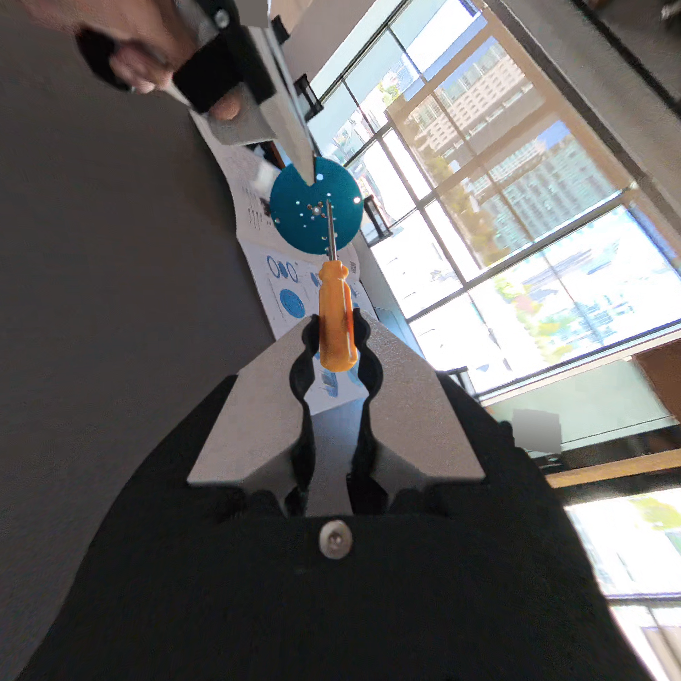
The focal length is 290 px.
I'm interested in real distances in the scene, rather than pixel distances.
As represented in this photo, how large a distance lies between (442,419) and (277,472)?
0.147 ft

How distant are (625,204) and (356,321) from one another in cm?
374.4

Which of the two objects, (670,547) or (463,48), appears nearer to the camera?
(670,547)

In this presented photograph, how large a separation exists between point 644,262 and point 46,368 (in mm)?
3846

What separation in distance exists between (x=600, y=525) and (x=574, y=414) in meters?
1.310

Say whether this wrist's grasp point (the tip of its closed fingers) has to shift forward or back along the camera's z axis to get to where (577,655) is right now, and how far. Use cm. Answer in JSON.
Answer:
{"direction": "back", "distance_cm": 11.5}

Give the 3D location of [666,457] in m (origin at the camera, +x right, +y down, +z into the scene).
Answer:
(2.412, 0.868, 2.115)

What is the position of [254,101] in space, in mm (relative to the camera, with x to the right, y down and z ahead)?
(-56, -155, 185)

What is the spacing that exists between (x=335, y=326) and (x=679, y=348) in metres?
3.431

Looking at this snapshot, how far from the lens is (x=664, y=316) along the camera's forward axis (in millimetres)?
2524

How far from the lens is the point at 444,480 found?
6.3cm

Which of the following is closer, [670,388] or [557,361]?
[670,388]

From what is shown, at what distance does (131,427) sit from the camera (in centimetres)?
15.5

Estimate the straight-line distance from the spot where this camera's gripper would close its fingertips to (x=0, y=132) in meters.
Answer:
0.235

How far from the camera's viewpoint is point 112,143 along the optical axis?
0.238m

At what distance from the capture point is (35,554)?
0.111m

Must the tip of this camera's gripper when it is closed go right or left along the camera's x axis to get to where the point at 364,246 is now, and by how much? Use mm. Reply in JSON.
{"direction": "right", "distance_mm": 60}

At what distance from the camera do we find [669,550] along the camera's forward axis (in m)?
2.544

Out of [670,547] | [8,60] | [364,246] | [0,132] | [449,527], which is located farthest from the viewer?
[670,547]

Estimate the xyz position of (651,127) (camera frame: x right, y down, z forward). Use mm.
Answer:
(2542, -1736, 2333)

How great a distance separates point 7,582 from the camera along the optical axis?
0.103 meters

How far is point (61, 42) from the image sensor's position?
0.813 ft

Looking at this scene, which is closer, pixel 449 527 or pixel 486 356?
pixel 449 527

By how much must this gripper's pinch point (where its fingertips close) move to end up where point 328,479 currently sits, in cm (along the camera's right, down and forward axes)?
(-0.9, 13.5, 9.8)

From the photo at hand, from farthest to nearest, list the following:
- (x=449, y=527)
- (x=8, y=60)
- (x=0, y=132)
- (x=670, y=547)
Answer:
(x=670, y=547) > (x=8, y=60) > (x=0, y=132) > (x=449, y=527)

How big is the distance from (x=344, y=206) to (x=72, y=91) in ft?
0.777

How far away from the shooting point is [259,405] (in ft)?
0.270
